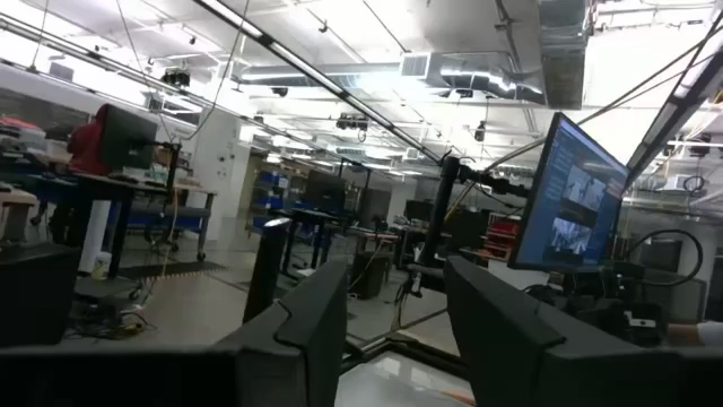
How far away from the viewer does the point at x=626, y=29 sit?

3.01 metres

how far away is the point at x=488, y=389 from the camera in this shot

0.08 metres

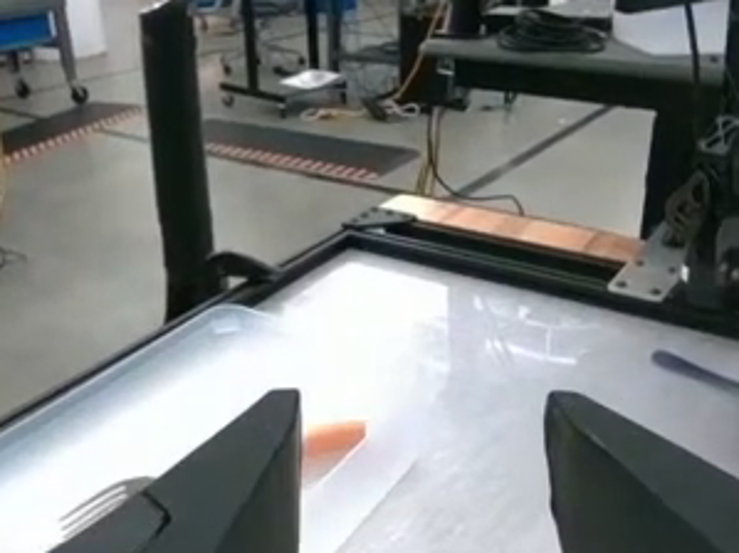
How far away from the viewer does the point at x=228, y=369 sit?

0.63 metres

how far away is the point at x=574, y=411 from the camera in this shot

0.10 metres

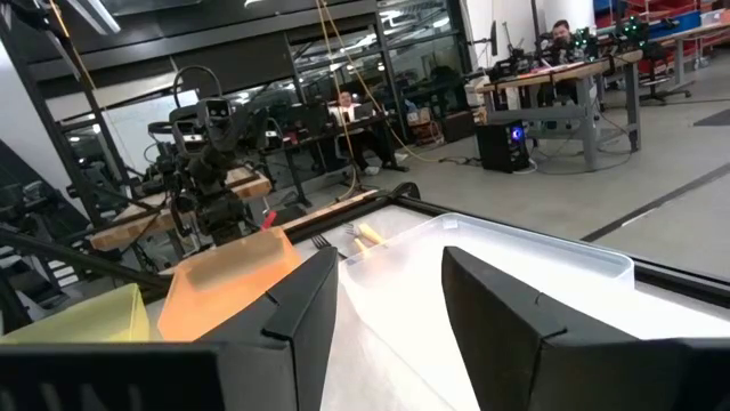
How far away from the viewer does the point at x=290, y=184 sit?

4.70 metres

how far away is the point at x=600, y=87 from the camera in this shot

3.17 metres

